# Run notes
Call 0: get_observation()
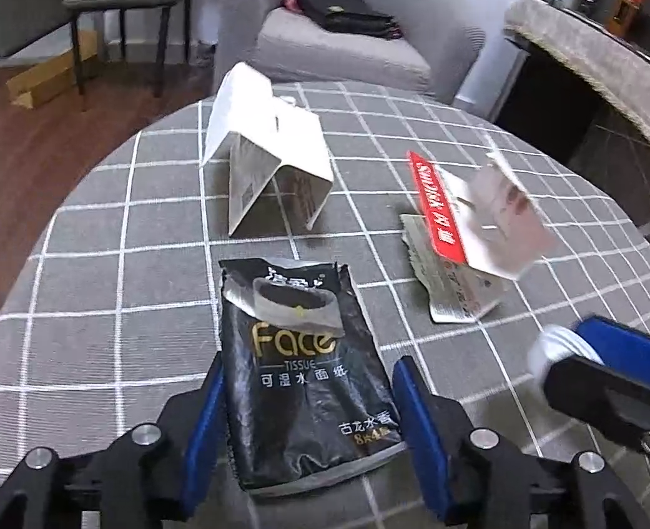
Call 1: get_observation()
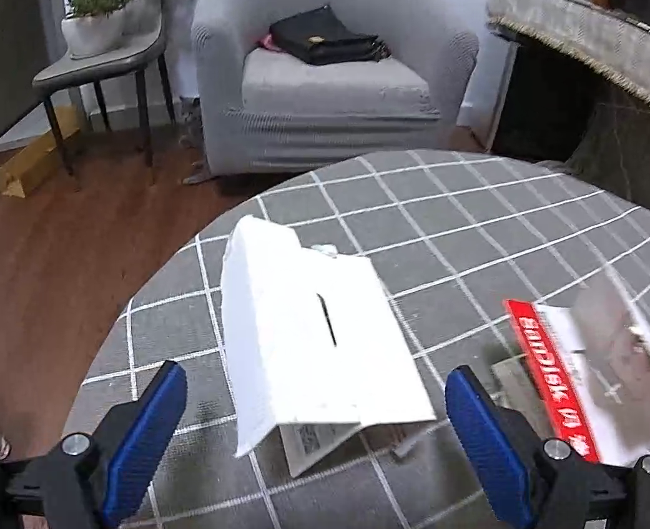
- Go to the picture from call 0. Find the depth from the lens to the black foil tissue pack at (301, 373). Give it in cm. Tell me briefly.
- Close to 10.6 centimeters.
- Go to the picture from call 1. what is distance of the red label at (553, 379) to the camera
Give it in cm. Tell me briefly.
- About 11.0 centimeters.
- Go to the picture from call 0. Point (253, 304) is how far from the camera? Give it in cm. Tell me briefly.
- About 11.3 centimeters from the camera.
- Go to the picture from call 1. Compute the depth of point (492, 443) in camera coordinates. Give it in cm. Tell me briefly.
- 7.7 centimeters from the camera.
